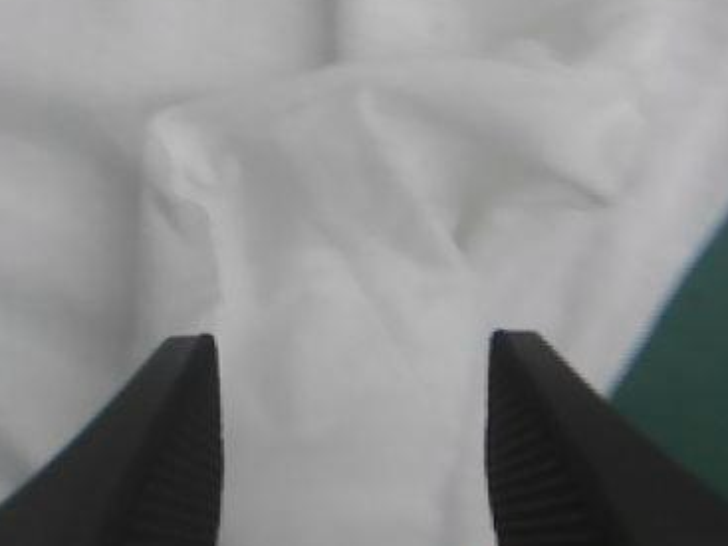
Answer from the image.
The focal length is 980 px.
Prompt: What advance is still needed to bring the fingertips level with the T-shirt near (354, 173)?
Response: Approximately 0.079 m.

